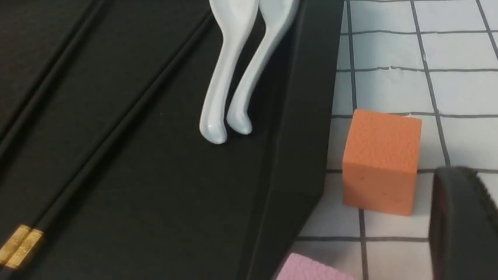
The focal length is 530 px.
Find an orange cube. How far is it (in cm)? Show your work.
Location: (381, 160)
Edges: (374, 210), (386, 113)
Span in pixels = sqrt((386 - 374)^2 + (210 - 113)^2) = 98 px
Real span: about 5.3 cm
Depth = focal length * real span / span in pixels = 530 * 5.3 / 98 = 28.7 cm
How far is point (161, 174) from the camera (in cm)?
31.2
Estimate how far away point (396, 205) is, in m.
0.283
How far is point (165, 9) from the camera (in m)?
0.435
